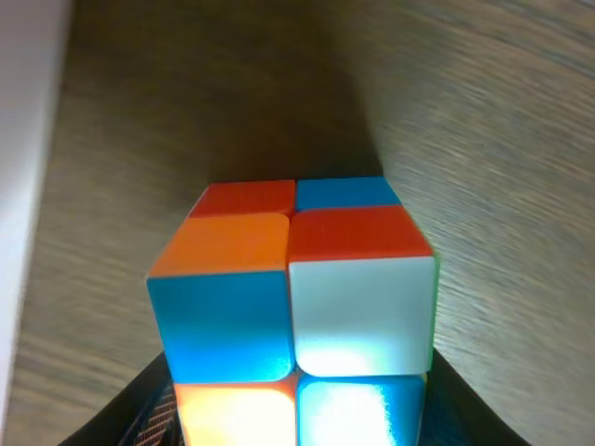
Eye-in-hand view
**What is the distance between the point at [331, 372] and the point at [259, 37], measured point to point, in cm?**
7.8 centimeters

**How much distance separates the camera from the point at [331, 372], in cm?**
7.3 centimeters

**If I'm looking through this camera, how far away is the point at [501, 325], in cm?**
13.6 centimeters

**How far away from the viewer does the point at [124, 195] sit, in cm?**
11.5 centimeters

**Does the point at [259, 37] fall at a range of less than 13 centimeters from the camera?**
yes

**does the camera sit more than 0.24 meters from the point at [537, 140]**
no

